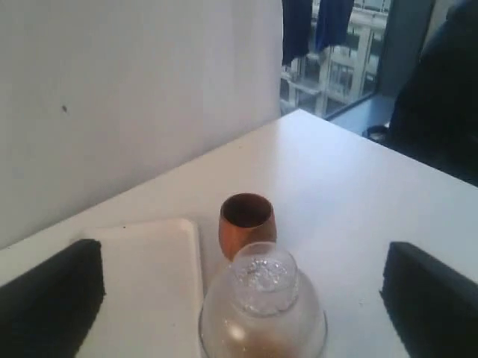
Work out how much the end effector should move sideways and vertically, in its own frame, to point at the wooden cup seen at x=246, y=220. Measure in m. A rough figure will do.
right 0.01, then down 0.18
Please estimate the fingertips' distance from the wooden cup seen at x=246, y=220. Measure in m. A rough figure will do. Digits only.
0.38
